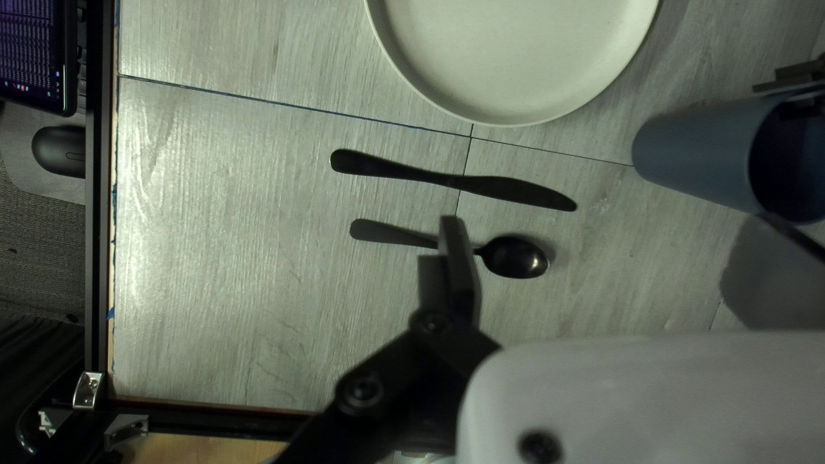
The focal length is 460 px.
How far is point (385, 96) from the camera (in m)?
0.41
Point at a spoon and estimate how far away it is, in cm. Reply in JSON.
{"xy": [516, 257], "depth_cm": 45.7}
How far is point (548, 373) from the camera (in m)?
0.08
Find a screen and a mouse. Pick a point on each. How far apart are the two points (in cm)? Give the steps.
Screen: at (35, 56), depth ≈ 36.5 cm
Mouse: at (58, 151), depth ≈ 82.0 cm
Offset across the image ≈ 32.4 cm
Depth offset = 82.0 - 36.5 = 45.5 cm
Total distance = √(offset across the image² + depth offset²) = √(32.4² + 45.5²) = 55.9 cm
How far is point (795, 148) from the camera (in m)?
0.34
